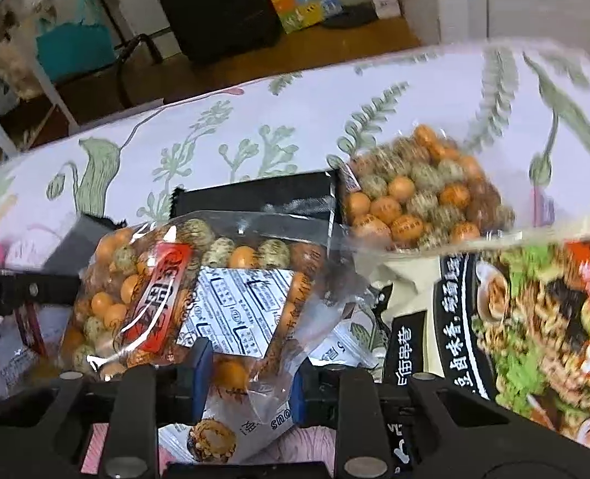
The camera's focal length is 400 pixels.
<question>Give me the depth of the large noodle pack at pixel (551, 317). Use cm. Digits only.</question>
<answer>13.1</answer>
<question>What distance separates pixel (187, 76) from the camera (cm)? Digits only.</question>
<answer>140.3</answer>
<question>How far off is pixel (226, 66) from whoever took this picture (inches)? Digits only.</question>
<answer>54.3</answer>
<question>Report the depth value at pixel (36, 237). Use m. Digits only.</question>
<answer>0.307</answer>
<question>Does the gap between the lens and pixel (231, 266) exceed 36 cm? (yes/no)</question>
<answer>No</answer>
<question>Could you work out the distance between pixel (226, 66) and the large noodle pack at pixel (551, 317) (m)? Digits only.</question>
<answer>1.451</answer>
